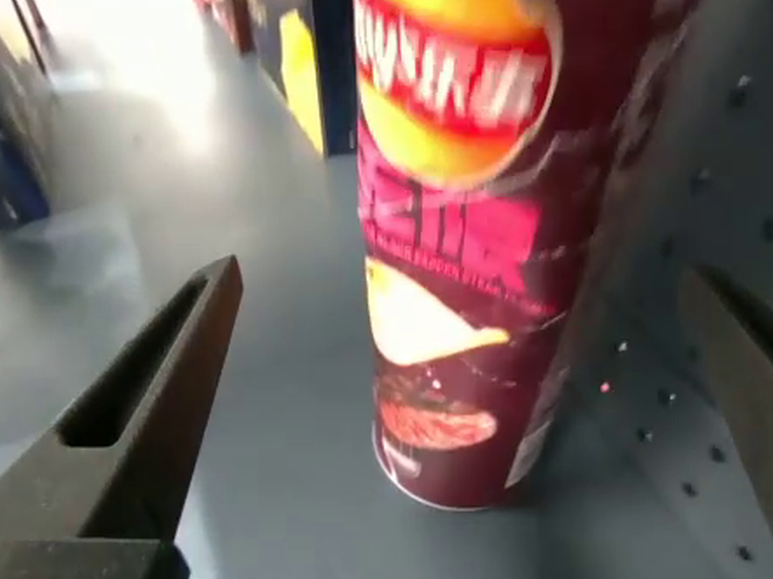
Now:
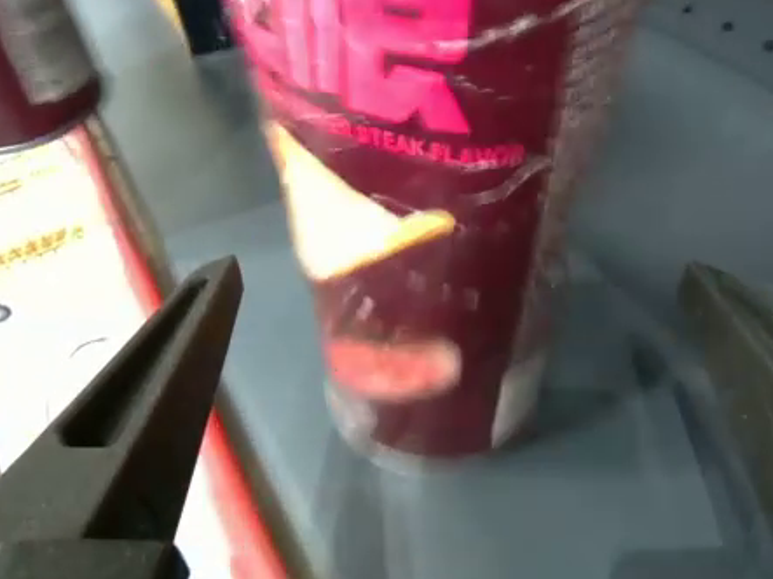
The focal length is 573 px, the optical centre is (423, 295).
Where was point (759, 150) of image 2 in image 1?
hidden
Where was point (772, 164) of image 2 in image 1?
hidden
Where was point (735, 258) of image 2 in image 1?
[416, 572]
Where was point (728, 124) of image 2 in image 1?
hidden
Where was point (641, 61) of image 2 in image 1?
hidden
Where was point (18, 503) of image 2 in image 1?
on the gripper
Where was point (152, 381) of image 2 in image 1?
on the gripper
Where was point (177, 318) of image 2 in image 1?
on the gripper
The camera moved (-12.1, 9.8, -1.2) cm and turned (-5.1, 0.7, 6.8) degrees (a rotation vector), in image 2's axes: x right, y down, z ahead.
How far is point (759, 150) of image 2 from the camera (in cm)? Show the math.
In image 1: hidden, so can't triangulate
Depth ≈ 27.7 cm
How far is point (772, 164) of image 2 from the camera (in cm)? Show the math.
In image 1: hidden, so can't triangulate
Depth ≈ 27.0 cm
